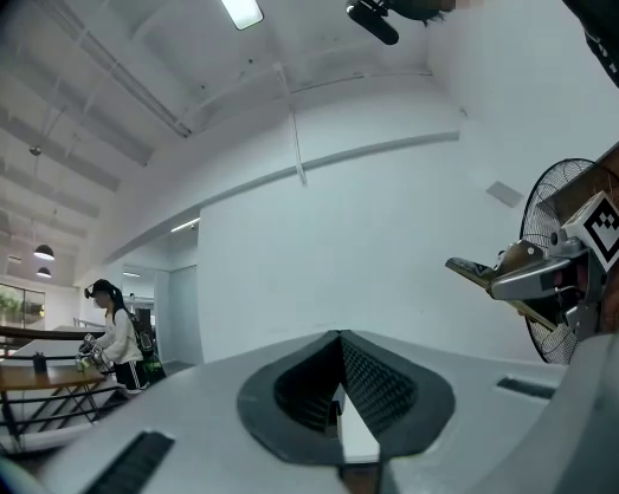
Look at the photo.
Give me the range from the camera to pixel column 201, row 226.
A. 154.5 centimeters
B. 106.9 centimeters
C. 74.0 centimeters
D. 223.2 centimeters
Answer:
A
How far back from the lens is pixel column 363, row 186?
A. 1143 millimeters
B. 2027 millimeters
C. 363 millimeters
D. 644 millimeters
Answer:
A
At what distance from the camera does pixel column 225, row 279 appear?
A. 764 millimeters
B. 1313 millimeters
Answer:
B
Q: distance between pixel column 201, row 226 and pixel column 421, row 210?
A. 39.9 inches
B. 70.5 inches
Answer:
B
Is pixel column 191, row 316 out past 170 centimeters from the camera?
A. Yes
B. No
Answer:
A
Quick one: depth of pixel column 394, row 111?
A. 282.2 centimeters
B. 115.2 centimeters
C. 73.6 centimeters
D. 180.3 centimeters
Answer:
B
